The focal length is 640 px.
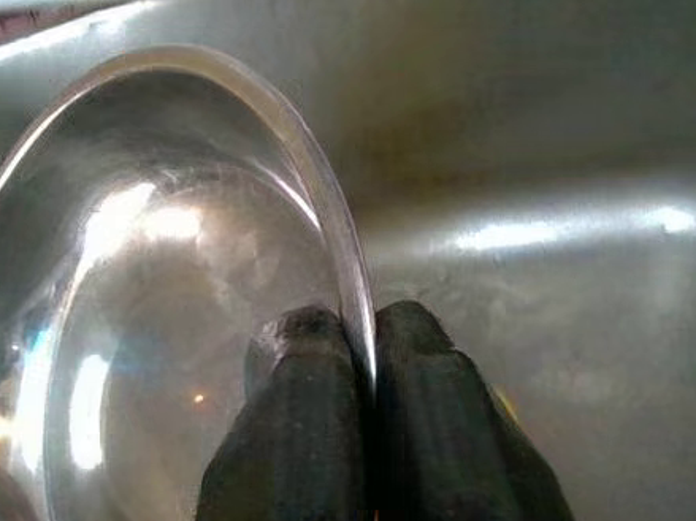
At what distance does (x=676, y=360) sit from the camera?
9.49 inches

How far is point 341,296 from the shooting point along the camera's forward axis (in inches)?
3.44

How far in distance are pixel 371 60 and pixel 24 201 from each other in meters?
0.127

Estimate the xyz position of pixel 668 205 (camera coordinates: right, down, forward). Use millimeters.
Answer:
(125, -21, 256)

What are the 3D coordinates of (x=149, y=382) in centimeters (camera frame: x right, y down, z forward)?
(-5.1, 3.2, 15.8)

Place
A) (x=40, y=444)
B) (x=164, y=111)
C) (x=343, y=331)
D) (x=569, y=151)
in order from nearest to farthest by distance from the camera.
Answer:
(x=343, y=331) → (x=164, y=111) → (x=40, y=444) → (x=569, y=151)

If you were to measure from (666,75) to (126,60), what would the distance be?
17.7 centimetres

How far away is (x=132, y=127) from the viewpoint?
14.9cm

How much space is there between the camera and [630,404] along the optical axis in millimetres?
236

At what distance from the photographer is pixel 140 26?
0.227 metres

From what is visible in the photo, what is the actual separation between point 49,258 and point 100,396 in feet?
0.141

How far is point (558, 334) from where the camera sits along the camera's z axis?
0.860ft

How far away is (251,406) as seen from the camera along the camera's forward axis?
0.233ft

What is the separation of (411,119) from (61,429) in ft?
0.544

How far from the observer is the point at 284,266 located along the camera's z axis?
131 mm

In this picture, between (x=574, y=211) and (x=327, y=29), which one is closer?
(x=327, y=29)

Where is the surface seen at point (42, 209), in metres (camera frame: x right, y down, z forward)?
(-0.086, -0.014, 0.172)

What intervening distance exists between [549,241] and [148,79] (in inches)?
7.61

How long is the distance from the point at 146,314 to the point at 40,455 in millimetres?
57

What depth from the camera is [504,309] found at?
10.81 inches

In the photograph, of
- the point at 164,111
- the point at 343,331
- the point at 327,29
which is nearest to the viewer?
the point at 343,331

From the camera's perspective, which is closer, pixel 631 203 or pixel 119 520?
pixel 119 520

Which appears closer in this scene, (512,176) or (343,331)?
(343,331)
